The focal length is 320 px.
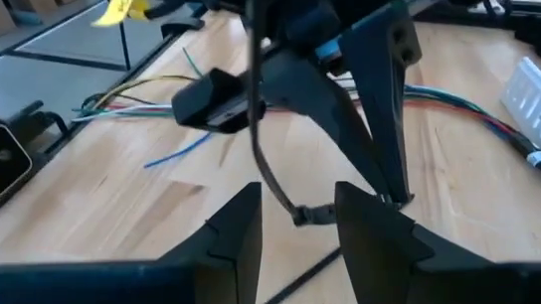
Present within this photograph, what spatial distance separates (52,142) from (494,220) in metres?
0.359

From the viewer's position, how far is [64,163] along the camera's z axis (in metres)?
0.264

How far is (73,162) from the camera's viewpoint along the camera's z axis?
0.264 metres

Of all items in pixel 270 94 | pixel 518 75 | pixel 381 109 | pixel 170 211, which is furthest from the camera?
pixel 518 75

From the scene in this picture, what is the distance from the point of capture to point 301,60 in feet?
0.464

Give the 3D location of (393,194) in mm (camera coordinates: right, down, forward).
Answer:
(54, 19, 143)

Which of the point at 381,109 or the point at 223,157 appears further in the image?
the point at 223,157

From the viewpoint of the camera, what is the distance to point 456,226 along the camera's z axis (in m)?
0.221

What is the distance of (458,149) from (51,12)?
3000mm

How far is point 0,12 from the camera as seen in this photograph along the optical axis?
2119mm

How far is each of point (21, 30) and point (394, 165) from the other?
286.9 cm

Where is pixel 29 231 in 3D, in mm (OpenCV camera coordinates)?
(-163, 54, 217)

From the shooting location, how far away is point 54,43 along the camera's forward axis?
2.069m

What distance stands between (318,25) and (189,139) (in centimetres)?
18.6

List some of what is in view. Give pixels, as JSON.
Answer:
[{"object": "cables", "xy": [136, 98]}]

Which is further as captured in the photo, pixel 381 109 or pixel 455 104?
pixel 455 104

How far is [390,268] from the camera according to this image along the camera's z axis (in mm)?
69

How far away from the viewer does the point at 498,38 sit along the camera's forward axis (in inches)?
17.73
